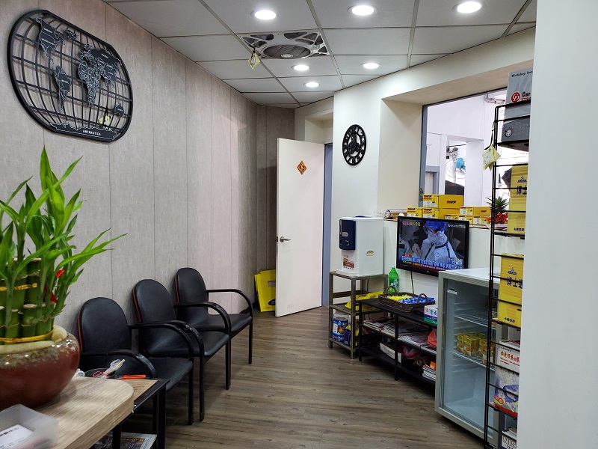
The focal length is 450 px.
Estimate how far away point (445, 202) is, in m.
4.01
